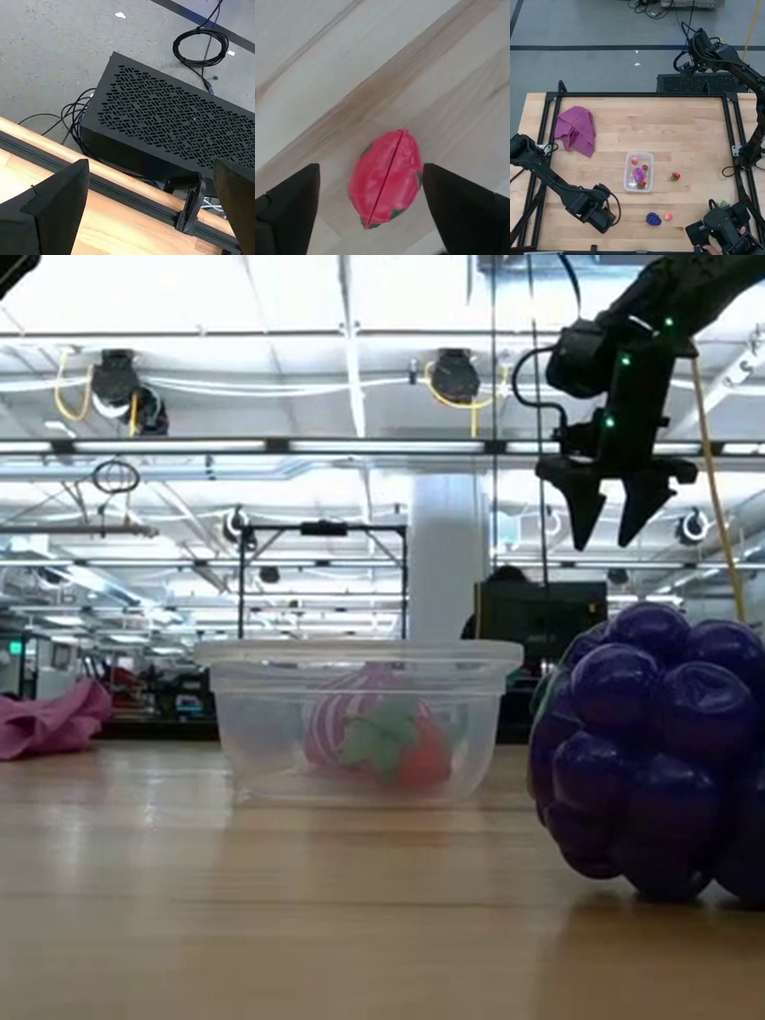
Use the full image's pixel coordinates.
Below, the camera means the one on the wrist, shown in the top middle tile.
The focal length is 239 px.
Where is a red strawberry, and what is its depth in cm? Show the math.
Pixel: (386, 179)
Edge pixels: (348, 195), (421, 161)
Apparent size = sqrt((421 - 348)**2 + (195 - 161)**2) = 81 px
Real size ~ 5.5 cm
Distance from the camera = focal length * real size / apparent size = 239 * 5.5 / 81 = 16.2 cm
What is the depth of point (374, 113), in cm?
18.3
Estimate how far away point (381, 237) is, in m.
0.21
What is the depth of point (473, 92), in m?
0.18
